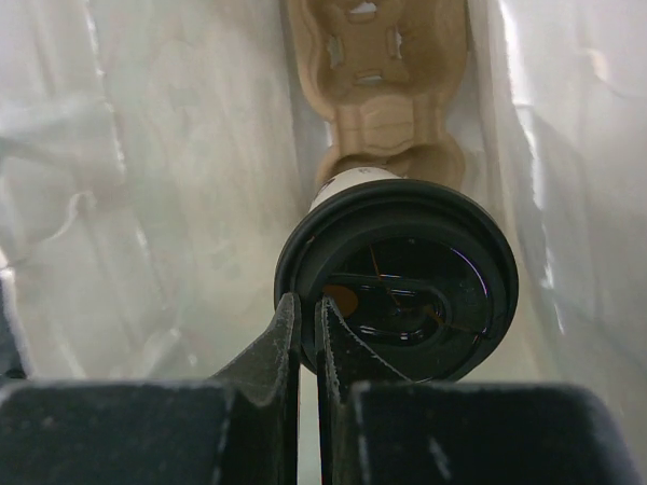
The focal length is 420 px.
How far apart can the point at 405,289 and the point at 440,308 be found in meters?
0.015

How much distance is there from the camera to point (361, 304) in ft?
0.505

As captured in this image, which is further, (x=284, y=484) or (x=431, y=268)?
(x=431, y=268)

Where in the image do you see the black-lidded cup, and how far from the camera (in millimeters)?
(404, 289), 151 millimeters

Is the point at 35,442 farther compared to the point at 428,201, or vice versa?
the point at 428,201

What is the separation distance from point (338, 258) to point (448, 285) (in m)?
0.041

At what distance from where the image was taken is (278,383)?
0.074 metres

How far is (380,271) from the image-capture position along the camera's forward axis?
0.151m

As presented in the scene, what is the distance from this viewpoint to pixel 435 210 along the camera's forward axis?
5.81 inches

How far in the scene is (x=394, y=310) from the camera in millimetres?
154

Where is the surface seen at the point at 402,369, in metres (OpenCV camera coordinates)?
(0.029, 0.046, 0.154)

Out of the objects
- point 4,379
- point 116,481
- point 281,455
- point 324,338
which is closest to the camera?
point 116,481

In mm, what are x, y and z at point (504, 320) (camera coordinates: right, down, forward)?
(65, 28, 152)

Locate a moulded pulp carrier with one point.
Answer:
[376,64]

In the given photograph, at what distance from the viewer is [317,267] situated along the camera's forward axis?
0.473 feet

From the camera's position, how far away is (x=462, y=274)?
149mm

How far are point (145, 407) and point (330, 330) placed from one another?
0.256 feet

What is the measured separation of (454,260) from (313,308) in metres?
0.052

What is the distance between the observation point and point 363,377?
0.080 m
